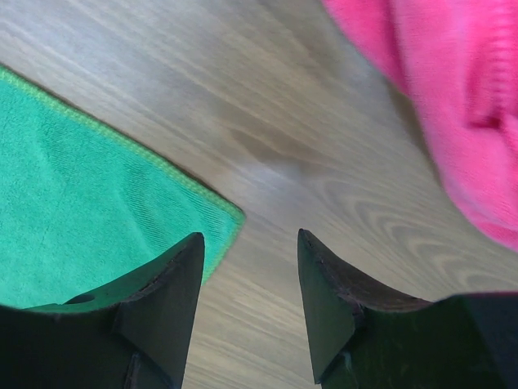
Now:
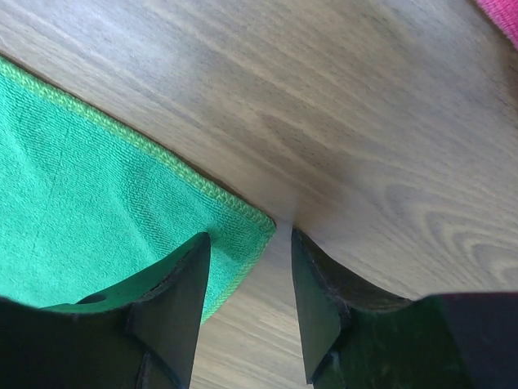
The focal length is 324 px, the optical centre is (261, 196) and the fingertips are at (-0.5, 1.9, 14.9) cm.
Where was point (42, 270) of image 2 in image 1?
[48, 260]
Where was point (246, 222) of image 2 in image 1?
[222, 212]
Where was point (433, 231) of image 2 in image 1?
[362, 217]
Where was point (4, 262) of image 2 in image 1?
[13, 255]
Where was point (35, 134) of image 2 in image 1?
[57, 144]
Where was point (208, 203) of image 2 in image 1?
[192, 197]
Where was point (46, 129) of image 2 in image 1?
[66, 141]
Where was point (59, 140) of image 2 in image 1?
[75, 149]
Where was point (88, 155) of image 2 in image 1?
[98, 161]
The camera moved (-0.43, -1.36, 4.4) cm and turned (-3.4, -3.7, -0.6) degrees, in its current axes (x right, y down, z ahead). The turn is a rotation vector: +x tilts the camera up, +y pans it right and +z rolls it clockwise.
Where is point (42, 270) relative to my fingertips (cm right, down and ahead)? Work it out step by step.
In image 1: (48, 260)
Lens distortion: small
With the camera's turn undone = (48, 260) rotated by (3.4, 3.7, 0.6) degrees = (78, 236)
Parallax in x = 78 − 42 = 36 px
Pixels from centre = 78 − 261 = -183 px
Depth = (focal length × move right − pixels from centre × move ahead) ÷ parallax = (324 × (-0.43) − (-183) × 4.4) ÷ 36 = (-139.32 − (-805.2)) ÷ 36 = 665.88 ÷ 36 = 18.5 cm
Right of the camera ≈ -12.7 cm
Down from the camera ≈ 4.2 cm
Offset = (right, down, depth) − fingertips = (-12.7, 4.2, 18.5) − (-0.5, 1.9, 14.9) = (-12.2, 2.3, 3.6) cm
Would the fingertips close on that exact spot? no
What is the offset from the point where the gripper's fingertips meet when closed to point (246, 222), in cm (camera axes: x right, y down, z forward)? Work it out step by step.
In image 1: (222, 212)
Lens distortion: small
With the camera's turn undone = (222, 212) rotated by (3.4, 3.7, 0.6) degrees = (243, 192)
Parallax in y = 192 − 222 = -30 px
Pixels from centre = 192 − 196 = -4 px
Depth = (focal length × move down − pixels from centre × move ahead) ÷ parallax = (324 × (-1.36) − (-4) × 4.4) ÷ (-30) = (-440.64 − (-17.6)) ÷ (-30) = -423.04 ÷ (-30) = 14.1 cm
Right of the camera = (x − centre x) × depth ÷ focal length = (246 − 261) × 14.1 ÷ 324 = -0.7 cm
Down from the camera = (y − centre y) × depth ÷ focal length = (222 − 196) × 14.1 ÷ 324 = 1.1 cm
Offset = (right, down, depth) − fingertips = (-0.7, 1.1, 14.1) − (-0.5, 1.9, 14.9) = (-0.2, -0.8, -0.8) cm
Would the fingertips close on that exact spot? maybe
